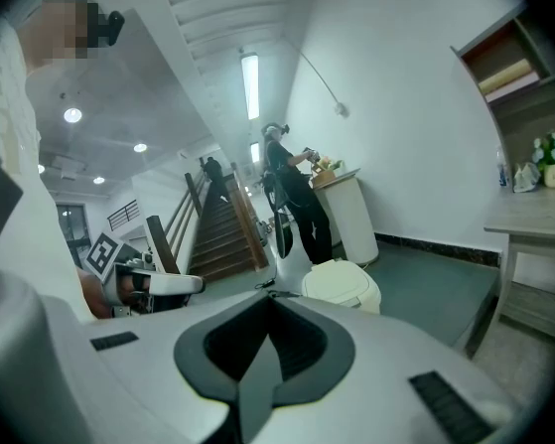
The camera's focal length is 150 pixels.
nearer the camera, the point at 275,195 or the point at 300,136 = point at 275,195
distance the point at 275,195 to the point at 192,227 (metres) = 2.98
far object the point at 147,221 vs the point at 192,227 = point at 192,227
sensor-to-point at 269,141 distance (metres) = 1.33
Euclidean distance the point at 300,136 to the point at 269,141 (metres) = 1.30
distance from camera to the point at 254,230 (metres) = 2.17
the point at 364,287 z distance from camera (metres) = 0.40
